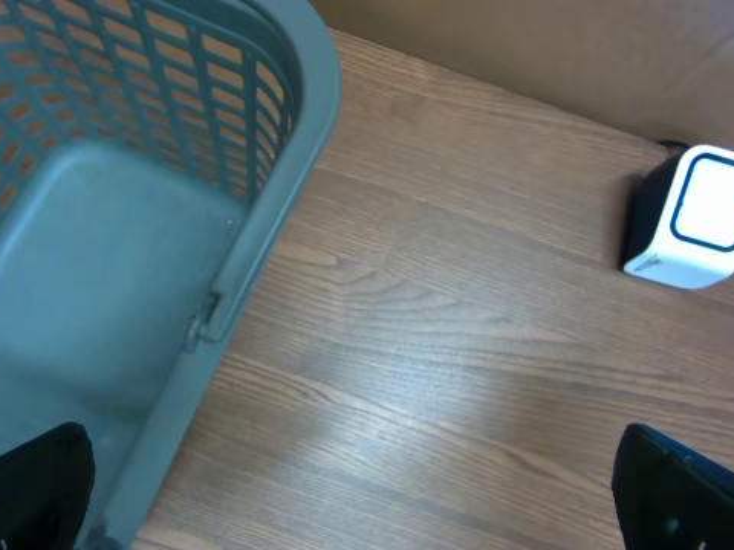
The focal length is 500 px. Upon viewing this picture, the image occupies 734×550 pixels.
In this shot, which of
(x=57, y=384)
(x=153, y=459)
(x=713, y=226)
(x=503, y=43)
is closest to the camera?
(x=153, y=459)

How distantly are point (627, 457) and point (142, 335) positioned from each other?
1.451 feet

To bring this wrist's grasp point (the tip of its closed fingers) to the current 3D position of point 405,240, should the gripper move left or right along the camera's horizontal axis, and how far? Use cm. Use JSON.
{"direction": "right", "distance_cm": 4.5}

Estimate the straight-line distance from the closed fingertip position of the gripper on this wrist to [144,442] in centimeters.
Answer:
12.8

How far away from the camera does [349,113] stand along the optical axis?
540mm

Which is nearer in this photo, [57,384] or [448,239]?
[57,384]

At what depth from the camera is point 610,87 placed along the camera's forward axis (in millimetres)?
526

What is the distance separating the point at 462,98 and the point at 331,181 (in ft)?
0.592

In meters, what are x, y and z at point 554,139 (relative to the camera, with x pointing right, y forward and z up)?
(0.209, 0.564, 0.151)

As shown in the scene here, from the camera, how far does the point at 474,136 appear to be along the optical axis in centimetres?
55.3

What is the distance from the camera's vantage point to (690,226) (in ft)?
1.581

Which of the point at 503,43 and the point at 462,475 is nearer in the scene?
the point at 462,475

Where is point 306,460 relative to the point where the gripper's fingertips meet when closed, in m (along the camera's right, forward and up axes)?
(-0.051, 0.360, -0.137)

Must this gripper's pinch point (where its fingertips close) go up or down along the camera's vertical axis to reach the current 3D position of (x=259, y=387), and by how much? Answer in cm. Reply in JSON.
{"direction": "down", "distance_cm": 7.2}

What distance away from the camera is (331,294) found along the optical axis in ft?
1.616

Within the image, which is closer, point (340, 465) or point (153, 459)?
point (153, 459)

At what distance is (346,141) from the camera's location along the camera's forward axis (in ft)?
1.746

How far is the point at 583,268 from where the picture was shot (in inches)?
21.01

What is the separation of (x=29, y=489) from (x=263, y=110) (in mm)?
275

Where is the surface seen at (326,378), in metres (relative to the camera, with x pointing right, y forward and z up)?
(-0.039, 0.474, -0.099)

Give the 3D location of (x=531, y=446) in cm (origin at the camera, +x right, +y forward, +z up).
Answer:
(15.8, 48.4, -16.6)

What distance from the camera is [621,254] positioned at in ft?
1.780

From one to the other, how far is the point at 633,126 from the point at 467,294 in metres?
0.276

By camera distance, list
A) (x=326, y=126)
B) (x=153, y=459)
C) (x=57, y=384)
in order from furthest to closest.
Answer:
(x=57, y=384) → (x=326, y=126) → (x=153, y=459)

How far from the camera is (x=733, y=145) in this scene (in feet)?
1.796

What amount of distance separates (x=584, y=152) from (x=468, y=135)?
13.4 cm

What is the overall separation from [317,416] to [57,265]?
0.284 meters
